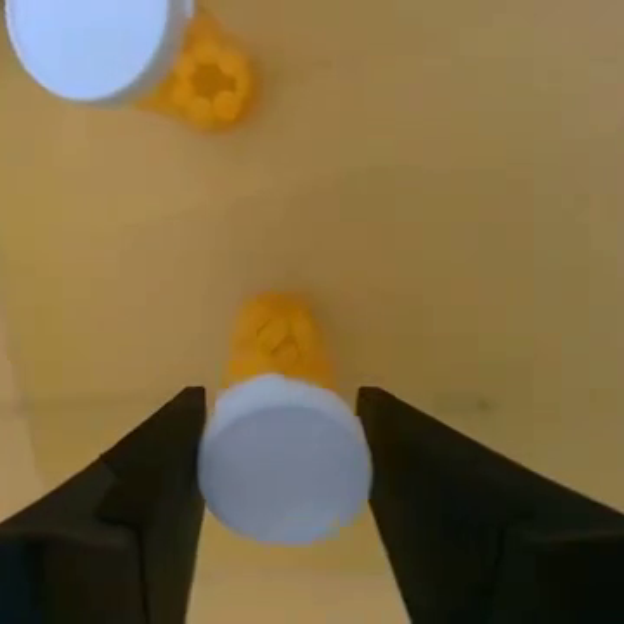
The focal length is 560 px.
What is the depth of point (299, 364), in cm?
12.7
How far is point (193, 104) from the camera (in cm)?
12.5
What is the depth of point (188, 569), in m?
0.088
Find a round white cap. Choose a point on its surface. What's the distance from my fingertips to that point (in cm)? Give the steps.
Where the fingertips would meet: at (285, 415), depth ≈ 11.0 cm
Round white cap: at (285, 456), depth ≈ 8.2 cm
Ahead = object depth − fingertip depth = 8.2 − 11.0 = -2.8 cm
Right of the fingertips ≈ -0.3 cm
Down from the fingertips ≈ 0.1 cm
Straight-line distance = √(ahead² + right² + down²) = √((-2.8)² + (-0.3)² + 0.1²) = 2.8 cm
